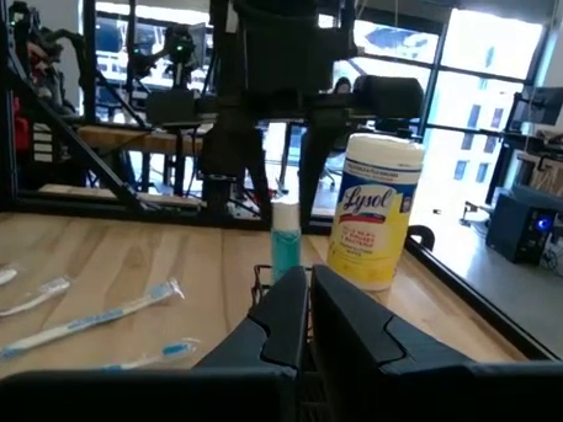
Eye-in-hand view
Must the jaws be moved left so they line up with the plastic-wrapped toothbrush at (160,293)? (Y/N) Y.
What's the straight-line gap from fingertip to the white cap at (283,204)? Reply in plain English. The distance from the fingertips to the white cap at (283,204) is 16.8 cm.
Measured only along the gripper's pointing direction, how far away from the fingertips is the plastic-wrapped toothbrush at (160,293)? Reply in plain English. Projected onto the approach axis, the distance from the fingertips to the plastic-wrapped toothbrush at (160,293) comes to 32.5 cm.
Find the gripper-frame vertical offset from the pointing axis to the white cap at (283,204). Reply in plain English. The up/down move of the end effector in its own frame that lines it up with the white cap at (283,204) is 3.3 cm down.
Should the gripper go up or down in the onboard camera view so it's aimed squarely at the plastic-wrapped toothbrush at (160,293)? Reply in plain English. For the fingers to point right at the plastic-wrapped toothbrush at (160,293), the wrist-cam view says move down.
